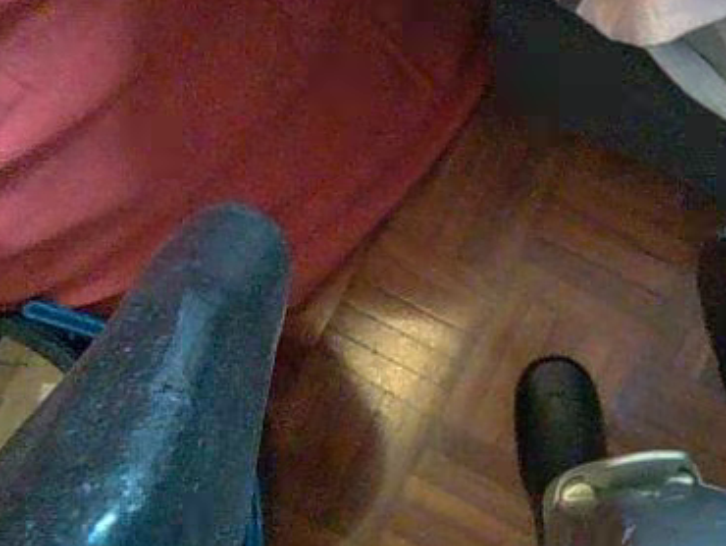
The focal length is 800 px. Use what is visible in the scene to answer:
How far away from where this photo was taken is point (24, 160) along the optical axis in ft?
1.093

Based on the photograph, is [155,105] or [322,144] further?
[322,144]

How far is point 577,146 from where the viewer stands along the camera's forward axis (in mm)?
667

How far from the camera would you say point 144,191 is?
0.410 metres

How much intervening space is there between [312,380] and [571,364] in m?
0.225

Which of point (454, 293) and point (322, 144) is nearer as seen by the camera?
point (322, 144)

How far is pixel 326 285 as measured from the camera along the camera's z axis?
70.9 centimetres

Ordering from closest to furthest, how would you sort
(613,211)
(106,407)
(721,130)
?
(106,407) → (721,130) → (613,211)

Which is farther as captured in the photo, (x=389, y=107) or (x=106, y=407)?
(x=389, y=107)

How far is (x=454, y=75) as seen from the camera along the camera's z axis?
2.048 feet

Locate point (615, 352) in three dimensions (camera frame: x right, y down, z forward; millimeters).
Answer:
(209, 66, 648)

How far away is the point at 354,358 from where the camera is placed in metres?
0.698

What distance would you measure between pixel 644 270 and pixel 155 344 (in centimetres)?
63.1

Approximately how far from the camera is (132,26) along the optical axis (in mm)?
330

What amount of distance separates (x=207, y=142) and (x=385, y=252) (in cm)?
29.8

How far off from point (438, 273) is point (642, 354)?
7.26 inches

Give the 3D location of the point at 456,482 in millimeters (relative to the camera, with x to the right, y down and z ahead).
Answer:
(78, 174, 671)

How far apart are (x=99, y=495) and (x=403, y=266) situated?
2.089 feet

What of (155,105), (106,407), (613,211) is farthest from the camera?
(613,211)

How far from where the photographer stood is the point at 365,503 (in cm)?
68.7

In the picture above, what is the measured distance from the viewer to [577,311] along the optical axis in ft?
2.158

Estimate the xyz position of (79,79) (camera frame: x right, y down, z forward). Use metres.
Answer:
(-0.115, -0.079, 0.325)

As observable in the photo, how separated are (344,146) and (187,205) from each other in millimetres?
142
